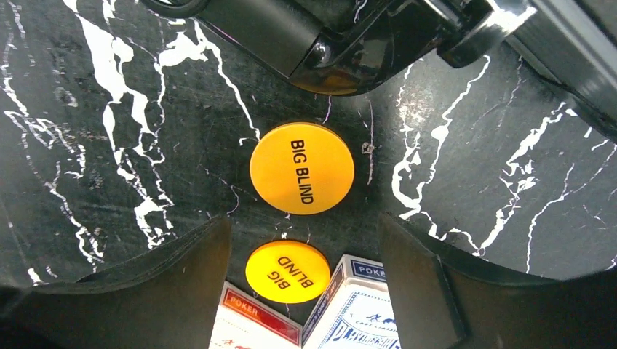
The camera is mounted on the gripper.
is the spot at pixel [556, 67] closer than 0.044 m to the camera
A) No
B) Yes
A) No
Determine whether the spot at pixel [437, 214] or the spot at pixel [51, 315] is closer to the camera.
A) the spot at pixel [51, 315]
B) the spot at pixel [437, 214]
A) the spot at pixel [51, 315]
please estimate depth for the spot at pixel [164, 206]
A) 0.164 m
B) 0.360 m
A) 0.164 m
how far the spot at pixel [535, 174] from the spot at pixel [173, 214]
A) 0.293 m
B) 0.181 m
B) 0.181 m
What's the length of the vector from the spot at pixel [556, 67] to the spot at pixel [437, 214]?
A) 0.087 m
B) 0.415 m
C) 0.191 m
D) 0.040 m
A) 0.087 m
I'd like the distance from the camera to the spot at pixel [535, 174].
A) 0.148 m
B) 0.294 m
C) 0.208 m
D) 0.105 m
A) 0.148 m
